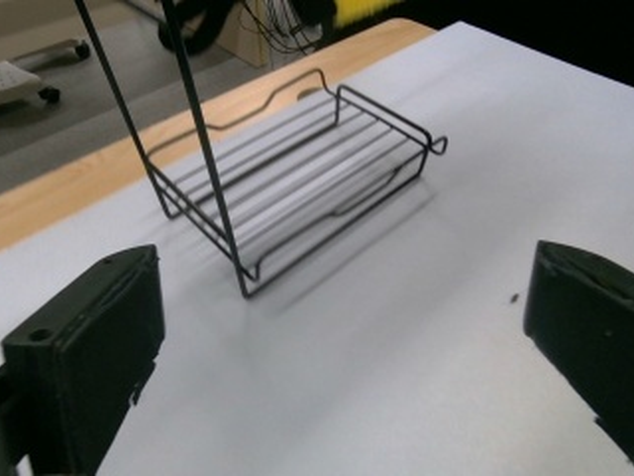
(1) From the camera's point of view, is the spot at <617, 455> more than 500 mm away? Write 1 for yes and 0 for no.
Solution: 0
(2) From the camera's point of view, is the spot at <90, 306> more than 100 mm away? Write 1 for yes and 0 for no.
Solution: 0
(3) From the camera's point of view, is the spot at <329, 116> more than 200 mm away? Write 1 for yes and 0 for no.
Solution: 1
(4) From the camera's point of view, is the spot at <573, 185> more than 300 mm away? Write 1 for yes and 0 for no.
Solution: 1
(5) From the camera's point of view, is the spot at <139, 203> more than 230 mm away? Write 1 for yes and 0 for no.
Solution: 1
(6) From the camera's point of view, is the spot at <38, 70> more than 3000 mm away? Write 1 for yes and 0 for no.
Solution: 0
